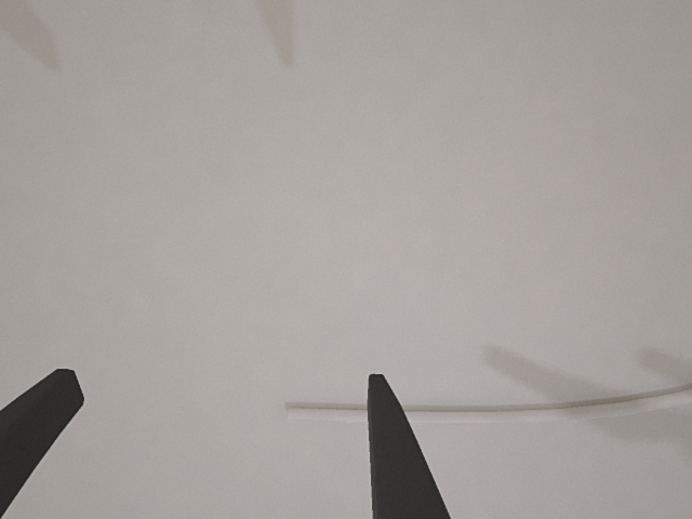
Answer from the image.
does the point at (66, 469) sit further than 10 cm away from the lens yes
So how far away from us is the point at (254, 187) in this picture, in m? 0.163 m
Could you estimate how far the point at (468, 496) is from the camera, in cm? 26.2 cm
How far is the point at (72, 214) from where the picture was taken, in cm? 16.7 cm
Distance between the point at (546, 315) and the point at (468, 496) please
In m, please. 0.141 m
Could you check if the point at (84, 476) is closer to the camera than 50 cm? yes
